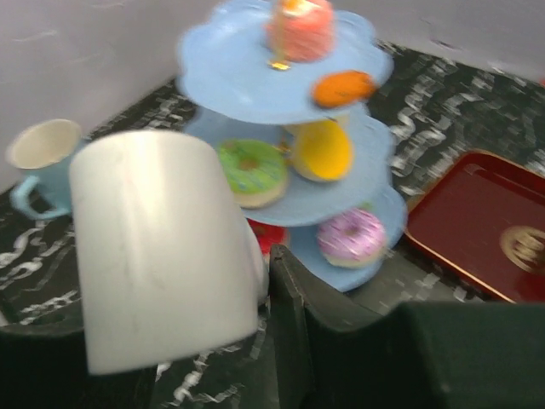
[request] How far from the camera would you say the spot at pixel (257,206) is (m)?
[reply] 0.317 meters
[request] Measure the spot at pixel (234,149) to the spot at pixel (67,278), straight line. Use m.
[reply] 0.266 meters
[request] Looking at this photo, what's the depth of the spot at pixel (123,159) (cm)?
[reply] 8.1 centimeters
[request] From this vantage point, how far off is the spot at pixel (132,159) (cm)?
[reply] 8.2 centimeters
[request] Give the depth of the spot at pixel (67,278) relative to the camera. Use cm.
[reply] 41.9 centimeters
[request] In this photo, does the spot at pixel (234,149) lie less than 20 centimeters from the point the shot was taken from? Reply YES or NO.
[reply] NO
